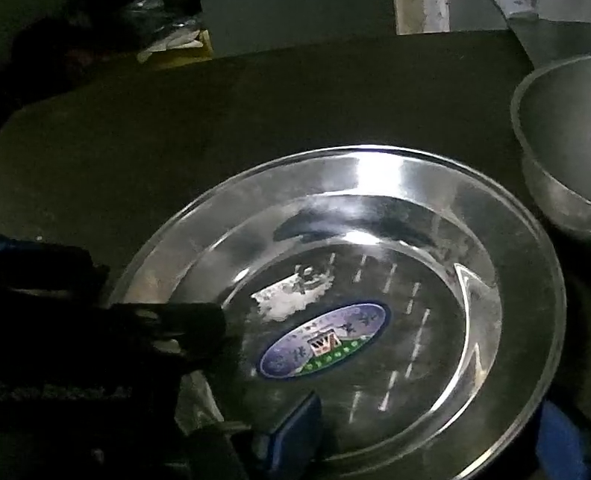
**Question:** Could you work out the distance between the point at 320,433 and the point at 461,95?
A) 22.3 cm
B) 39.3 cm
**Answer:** A)

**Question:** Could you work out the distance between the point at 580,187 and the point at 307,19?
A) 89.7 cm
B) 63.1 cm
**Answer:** A)

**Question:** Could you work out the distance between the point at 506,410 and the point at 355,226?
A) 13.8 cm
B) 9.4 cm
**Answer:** B)

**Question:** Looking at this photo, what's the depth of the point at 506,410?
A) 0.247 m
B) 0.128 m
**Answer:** B)

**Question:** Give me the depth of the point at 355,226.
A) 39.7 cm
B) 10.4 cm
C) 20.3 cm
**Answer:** C)

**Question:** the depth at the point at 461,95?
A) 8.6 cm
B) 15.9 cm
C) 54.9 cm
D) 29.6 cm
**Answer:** D)

